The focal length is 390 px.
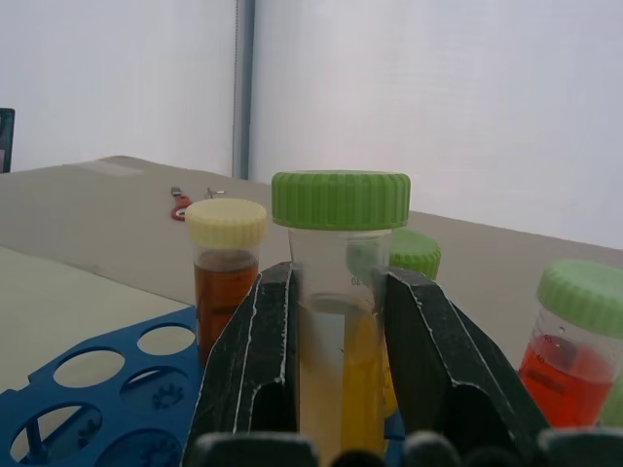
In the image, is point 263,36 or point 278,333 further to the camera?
point 263,36

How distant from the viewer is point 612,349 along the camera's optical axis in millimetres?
117

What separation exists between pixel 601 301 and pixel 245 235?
0.120 m

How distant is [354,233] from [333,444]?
53 millimetres

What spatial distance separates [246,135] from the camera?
3.130 ft

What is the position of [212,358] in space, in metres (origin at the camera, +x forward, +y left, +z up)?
(0.064, 0.016, -0.021)

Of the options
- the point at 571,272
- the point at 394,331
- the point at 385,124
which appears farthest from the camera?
the point at 385,124

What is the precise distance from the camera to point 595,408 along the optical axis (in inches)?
4.92

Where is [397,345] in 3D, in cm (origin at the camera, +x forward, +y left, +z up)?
(8.7, -2.1, -2.5)

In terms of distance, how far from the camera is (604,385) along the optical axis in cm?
12.3

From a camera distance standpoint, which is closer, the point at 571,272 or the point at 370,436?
the point at 370,436

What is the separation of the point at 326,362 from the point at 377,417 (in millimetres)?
21

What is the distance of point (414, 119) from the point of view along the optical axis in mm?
825

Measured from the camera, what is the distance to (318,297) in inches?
3.43

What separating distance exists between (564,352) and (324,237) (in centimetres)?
9.7

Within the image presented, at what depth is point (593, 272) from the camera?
12.7 cm

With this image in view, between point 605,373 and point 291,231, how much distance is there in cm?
11.3

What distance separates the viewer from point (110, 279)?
0.316 m

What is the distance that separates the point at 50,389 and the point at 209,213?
88 mm

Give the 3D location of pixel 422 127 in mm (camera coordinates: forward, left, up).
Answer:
(823, -250, 228)

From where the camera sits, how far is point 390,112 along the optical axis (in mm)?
838

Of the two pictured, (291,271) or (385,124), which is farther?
(385,124)

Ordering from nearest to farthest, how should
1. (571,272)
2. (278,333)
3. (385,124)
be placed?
(278,333) → (571,272) → (385,124)
